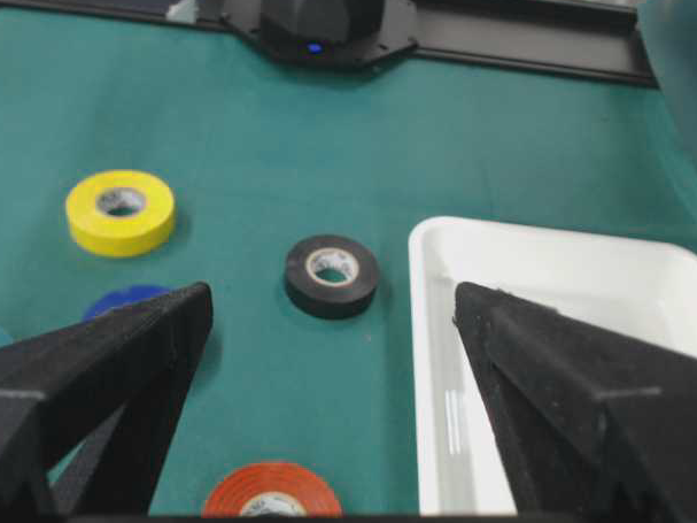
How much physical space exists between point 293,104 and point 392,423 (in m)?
0.34

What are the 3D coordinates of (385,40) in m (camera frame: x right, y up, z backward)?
(0.036, 0.218, -0.742)

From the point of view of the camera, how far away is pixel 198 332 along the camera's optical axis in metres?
0.15

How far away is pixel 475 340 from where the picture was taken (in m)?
0.14

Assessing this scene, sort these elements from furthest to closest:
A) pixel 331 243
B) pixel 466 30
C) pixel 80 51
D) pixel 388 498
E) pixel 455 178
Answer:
pixel 466 30
pixel 80 51
pixel 455 178
pixel 331 243
pixel 388 498

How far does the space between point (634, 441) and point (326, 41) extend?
686 millimetres

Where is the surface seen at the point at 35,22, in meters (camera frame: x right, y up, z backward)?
(-0.303, 0.231, -0.723)

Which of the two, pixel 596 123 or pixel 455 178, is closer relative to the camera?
pixel 455 178

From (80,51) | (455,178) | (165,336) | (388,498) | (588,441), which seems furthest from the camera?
(80,51)

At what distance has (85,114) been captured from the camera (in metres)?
0.63

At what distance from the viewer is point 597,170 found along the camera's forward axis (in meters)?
0.66

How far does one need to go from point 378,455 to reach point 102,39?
502mm

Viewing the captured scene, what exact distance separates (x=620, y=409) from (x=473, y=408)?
38.4cm

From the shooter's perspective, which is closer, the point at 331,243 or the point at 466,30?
the point at 331,243

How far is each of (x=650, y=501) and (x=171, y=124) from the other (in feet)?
1.96

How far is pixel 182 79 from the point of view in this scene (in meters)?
0.68

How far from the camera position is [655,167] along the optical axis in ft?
2.23

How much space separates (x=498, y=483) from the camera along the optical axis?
0.42 meters

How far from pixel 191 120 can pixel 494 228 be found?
281 millimetres

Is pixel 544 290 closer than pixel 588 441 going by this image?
No

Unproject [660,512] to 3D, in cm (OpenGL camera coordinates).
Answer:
(3.3, -2.6, -7.8)

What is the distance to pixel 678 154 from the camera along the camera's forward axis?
2.298ft

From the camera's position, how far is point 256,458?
0.41m
